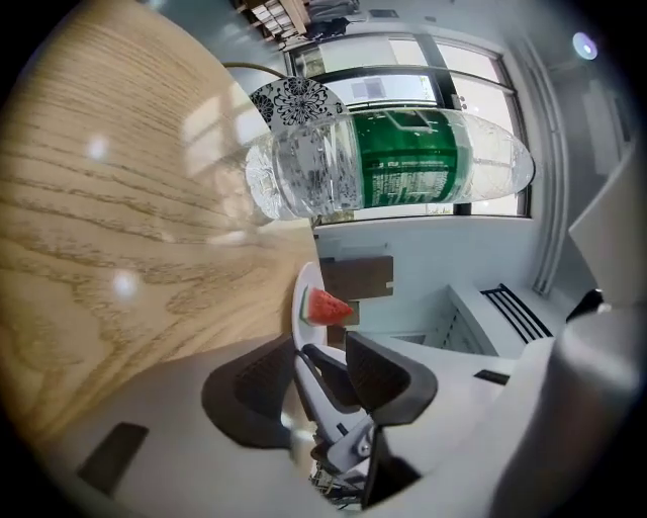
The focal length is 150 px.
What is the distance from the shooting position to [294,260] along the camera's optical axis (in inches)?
7.89

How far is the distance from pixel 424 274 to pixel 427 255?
0.32m

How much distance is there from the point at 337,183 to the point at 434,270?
266.4cm

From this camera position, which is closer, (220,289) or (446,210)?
(220,289)

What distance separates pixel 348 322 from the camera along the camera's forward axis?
9.260 ft

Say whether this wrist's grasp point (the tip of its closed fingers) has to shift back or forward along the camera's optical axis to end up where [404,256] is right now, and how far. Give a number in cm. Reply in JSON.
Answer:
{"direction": "forward", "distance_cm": 201.5}

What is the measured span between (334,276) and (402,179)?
2.19 metres

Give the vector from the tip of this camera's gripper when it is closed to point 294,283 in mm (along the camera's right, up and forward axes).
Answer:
(-42, 21, 83)

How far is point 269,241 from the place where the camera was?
14.8 cm

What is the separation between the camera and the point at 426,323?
243.3cm

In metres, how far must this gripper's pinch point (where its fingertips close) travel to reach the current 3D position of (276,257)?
0.09

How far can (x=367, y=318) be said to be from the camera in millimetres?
2686

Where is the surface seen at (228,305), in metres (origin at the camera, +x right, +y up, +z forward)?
(-0.061, -0.031, 0.091)

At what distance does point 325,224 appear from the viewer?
8.094 ft

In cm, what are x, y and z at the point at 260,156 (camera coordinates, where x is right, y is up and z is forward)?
(-4.6, 7.8, 10.0)

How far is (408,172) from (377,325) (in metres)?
3.11

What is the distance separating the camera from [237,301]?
0.324 feet

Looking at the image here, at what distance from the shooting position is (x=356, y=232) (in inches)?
86.08

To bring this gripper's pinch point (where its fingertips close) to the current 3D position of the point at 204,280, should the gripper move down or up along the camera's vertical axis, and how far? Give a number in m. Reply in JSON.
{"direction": "up", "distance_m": 0.041}

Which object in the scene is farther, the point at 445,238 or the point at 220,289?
the point at 445,238

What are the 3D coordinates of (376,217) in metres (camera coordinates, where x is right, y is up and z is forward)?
(0.889, 0.666, 2.306)

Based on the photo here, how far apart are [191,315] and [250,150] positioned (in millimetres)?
125

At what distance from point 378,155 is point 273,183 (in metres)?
0.07

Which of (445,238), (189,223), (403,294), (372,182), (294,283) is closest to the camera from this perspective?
(189,223)

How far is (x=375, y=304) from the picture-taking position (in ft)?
8.30

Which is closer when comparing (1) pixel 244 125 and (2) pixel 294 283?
(1) pixel 244 125

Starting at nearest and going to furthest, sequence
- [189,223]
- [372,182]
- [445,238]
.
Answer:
[189,223] → [372,182] → [445,238]
